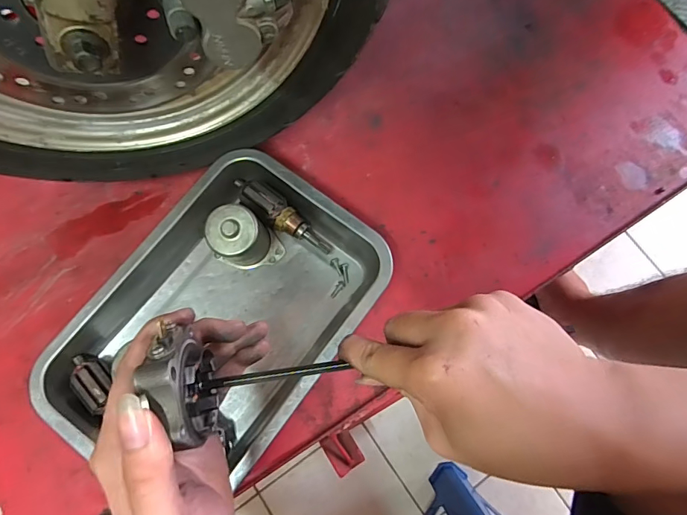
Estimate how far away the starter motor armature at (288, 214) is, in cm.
44.6
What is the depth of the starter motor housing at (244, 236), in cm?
42.2
